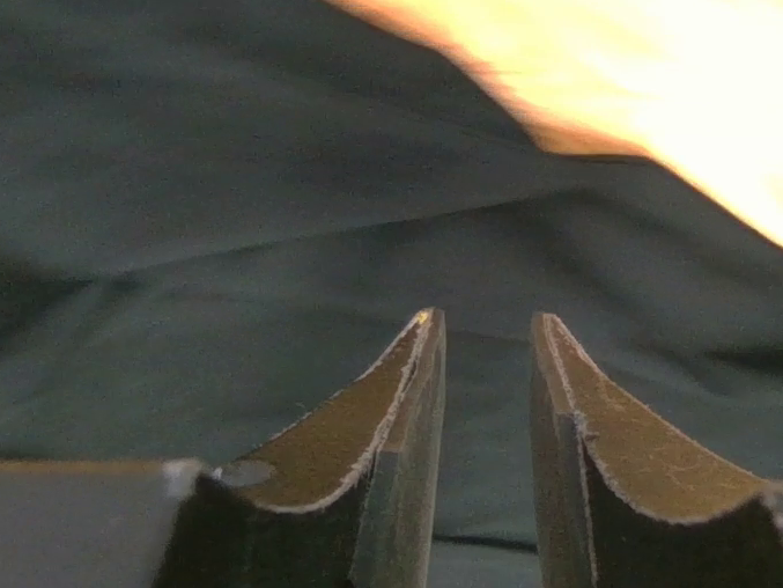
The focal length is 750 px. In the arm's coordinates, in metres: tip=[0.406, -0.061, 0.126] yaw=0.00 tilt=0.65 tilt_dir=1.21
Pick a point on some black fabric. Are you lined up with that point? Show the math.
Black fabric: pixel (112, 173)
Spot straight below the gripper: (404, 202)
Error right in the picture ≈ -0.089 m
Error up in the picture ≈ 0.015 m
Picture right, in the arm's axes = (cos(yaw), sin(yaw)) = (cos(0.00), sin(0.00)) = (1.000, 0.000)
Picture up, in the arm's axes = (-sin(yaw), cos(yaw)) = (0.000, 1.000)
Move = error right × picture right + error up × picture up = -0.089 × (1.000, 0.000) + 0.015 × (0.000, 1.000) = (-0.089, 0.015) m
Target = tip + move = (0.406, -0.061) + (-0.089, 0.015) = (0.317, -0.046) m
Length of the move = √((-0.089)² + 0.015²) = 0.090 m
Lined up (within 0.02 m)? 0.090 ≥ 0.02, so no
